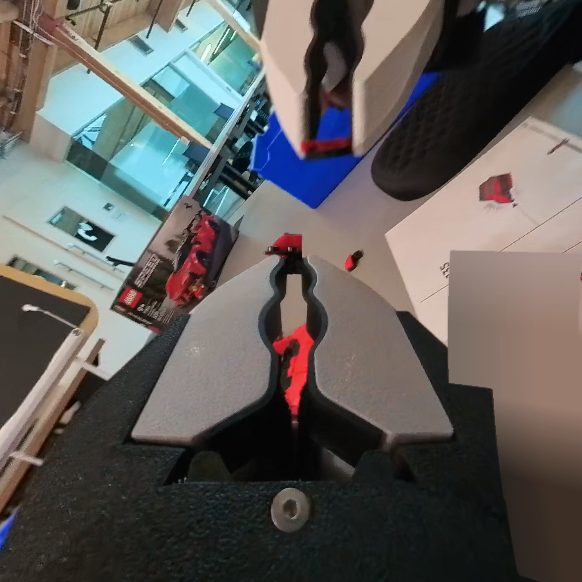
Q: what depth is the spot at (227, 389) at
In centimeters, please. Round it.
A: 7 cm
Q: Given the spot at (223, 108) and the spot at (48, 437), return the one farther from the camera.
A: the spot at (223, 108)
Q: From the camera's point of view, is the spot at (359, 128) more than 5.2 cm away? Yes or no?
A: yes
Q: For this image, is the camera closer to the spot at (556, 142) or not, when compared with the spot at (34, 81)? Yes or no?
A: yes
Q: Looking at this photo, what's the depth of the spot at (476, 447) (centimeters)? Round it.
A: 6 cm
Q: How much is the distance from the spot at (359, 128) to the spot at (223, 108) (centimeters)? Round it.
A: 537 cm
